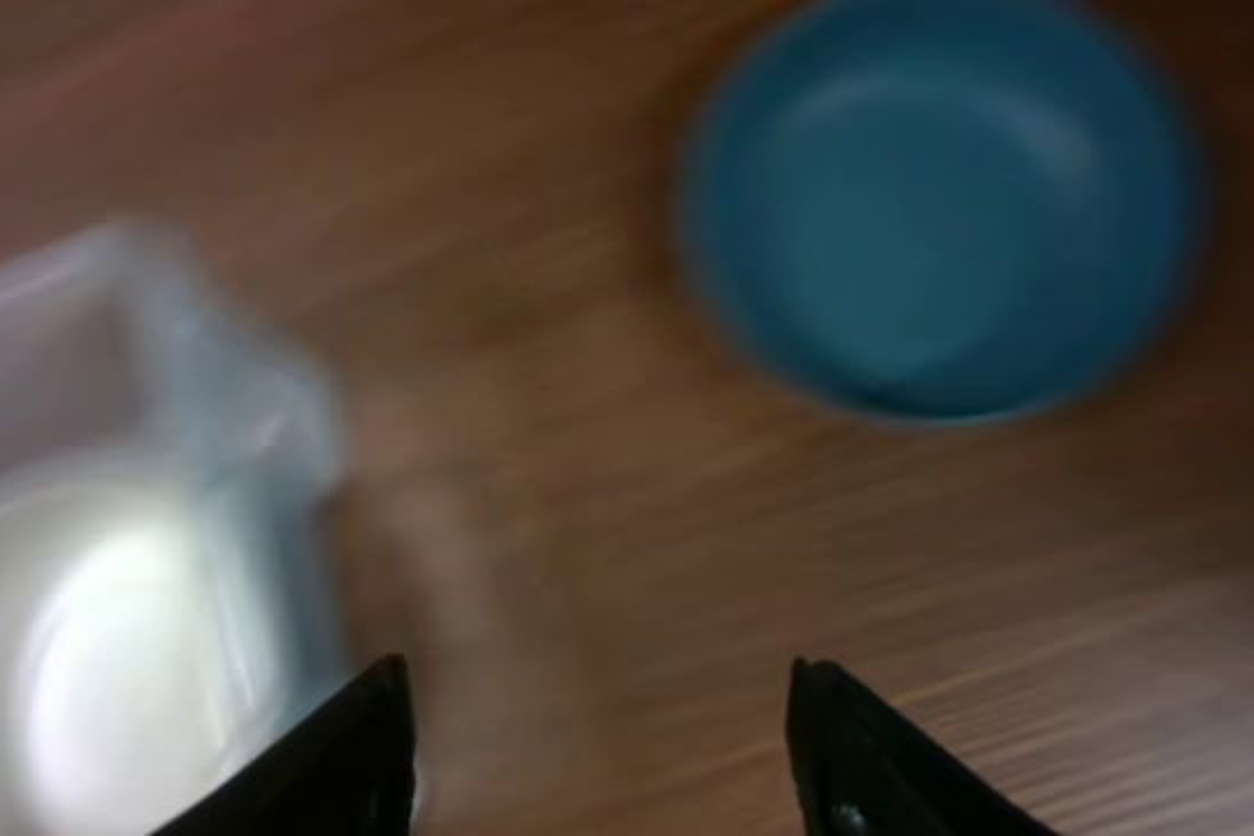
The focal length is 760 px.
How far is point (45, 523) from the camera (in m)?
0.40
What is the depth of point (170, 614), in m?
0.36
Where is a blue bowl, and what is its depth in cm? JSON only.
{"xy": [943, 198], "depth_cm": 35.9}
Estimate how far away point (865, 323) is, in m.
0.35
